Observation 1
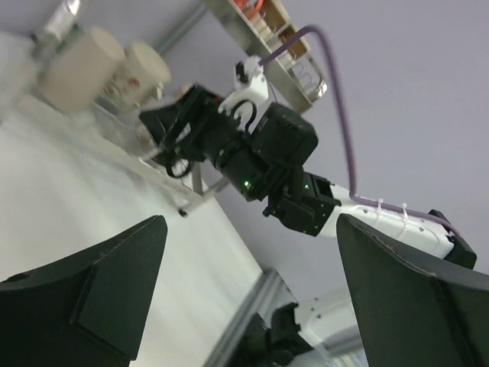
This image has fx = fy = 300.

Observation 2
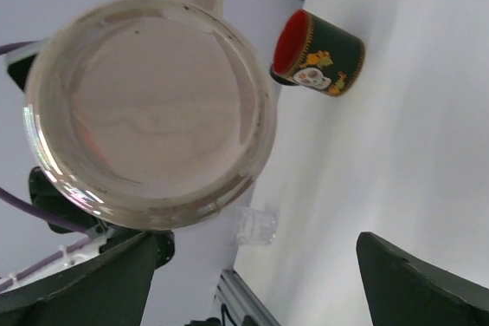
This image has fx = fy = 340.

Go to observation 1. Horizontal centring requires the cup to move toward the right.
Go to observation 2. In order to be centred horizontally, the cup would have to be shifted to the left.
